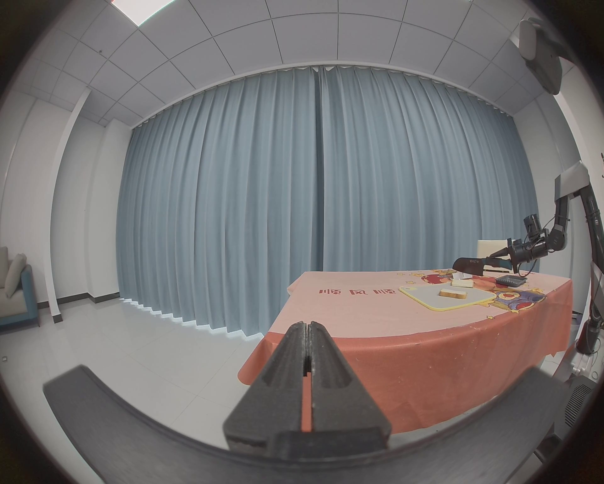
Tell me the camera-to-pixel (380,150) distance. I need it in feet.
4.0

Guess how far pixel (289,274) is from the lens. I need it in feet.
4.2

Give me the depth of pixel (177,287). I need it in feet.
4.7

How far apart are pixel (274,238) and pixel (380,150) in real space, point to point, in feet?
3.9

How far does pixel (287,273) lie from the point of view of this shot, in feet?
4.2

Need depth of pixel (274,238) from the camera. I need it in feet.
4.3

